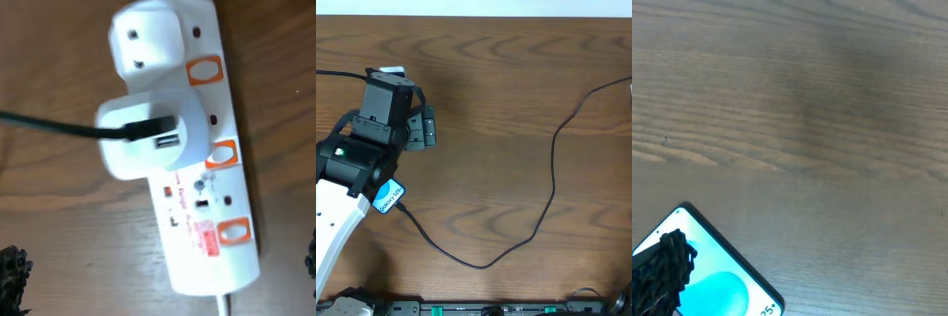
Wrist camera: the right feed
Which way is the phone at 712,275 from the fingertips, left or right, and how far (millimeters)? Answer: left: 109 mm
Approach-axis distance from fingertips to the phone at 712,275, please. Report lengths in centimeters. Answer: approximately 14.5 cm
